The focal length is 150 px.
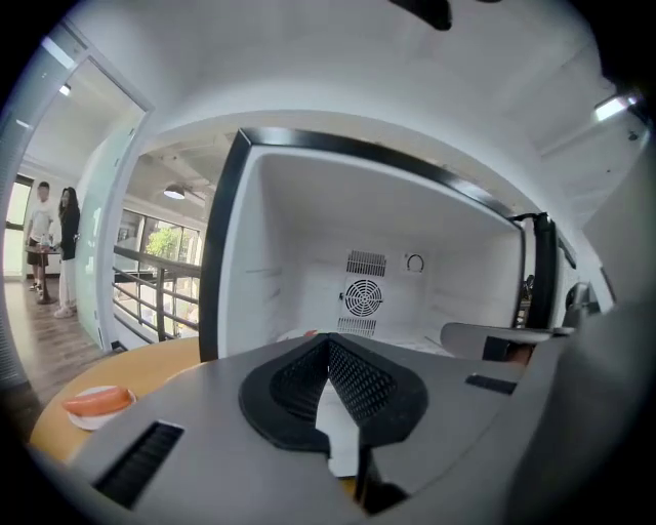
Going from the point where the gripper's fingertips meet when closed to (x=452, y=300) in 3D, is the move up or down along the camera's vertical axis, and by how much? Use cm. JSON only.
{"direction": "down", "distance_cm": 3.3}

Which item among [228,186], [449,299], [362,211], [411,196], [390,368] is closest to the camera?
[390,368]

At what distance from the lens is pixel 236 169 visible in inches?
4.29

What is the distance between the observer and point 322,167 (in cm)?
12.1

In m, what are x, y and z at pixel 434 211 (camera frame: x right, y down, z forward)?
(0.126, -0.054, 0.154)

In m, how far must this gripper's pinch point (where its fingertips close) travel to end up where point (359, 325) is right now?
0.24

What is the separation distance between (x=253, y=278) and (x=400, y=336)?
0.35m

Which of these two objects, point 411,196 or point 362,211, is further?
point 362,211

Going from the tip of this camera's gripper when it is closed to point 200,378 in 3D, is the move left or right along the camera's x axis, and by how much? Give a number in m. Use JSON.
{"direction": "left", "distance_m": 0.061}

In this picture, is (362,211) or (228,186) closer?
(228,186)

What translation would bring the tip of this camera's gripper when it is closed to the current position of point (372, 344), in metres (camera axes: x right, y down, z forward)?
(0.021, -0.001, -0.025)

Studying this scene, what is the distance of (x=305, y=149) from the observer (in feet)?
0.37

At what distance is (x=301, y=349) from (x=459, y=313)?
0.31 meters

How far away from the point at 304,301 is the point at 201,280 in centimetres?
22.9

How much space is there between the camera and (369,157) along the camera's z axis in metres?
0.12

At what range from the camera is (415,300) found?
0.33 meters

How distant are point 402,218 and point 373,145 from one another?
0.11 m

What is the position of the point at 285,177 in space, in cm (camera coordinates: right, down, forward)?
(-3.8, -7.6, 13.4)

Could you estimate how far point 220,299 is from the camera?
10.8 cm

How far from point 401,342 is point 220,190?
42.4cm

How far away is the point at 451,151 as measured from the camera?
32.51 inches

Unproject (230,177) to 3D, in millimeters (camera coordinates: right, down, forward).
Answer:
(-79, -67, 109)

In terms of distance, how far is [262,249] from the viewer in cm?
16.6

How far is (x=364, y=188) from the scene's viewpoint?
13.9cm

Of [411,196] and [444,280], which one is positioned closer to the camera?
[411,196]

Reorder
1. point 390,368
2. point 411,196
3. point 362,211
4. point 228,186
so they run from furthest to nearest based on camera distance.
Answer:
point 362,211, point 411,196, point 228,186, point 390,368

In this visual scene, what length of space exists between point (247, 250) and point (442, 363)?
0.16 metres
